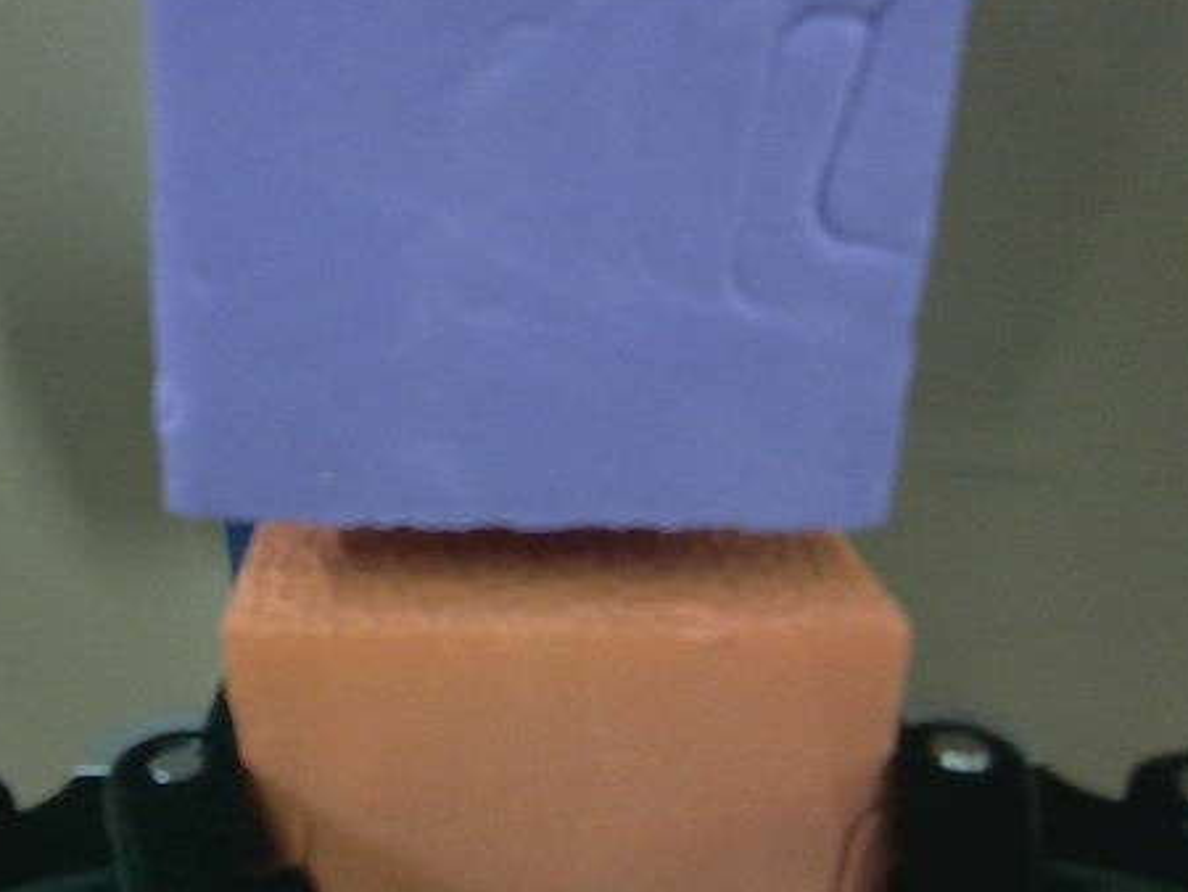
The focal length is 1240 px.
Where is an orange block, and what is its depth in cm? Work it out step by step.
Location: (566, 740)
Edge pixels: (238, 749), (885, 761)
Size in the image = √((885 - 238)² + (761 - 749)²) = 647 px
True size ≈ 5.5 cm
Depth = focal length · true size / size in the image = 1240 · 5.5 / 647 = 10.5 cm
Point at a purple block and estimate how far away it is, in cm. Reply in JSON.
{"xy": [542, 109], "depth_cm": 8.7}
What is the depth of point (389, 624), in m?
0.10
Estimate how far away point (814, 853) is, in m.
0.09
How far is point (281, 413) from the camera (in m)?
0.09
